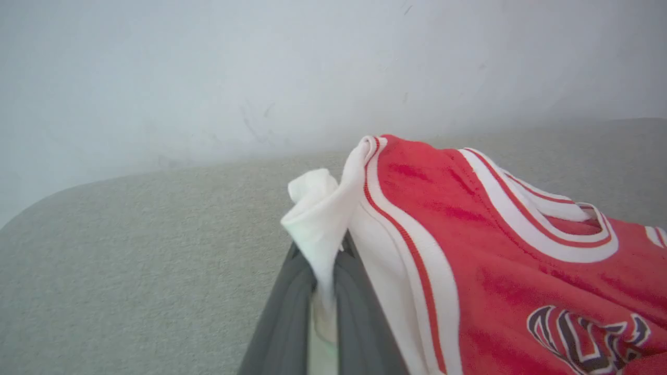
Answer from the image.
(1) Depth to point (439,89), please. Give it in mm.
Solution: 415 mm
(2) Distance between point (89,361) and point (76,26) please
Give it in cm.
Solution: 36.0 cm
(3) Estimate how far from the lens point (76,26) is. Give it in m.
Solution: 0.287 m
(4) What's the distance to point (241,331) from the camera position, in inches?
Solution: 6.8 in
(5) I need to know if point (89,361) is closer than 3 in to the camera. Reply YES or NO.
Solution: NO
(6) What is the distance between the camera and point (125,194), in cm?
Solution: 27.5 cm
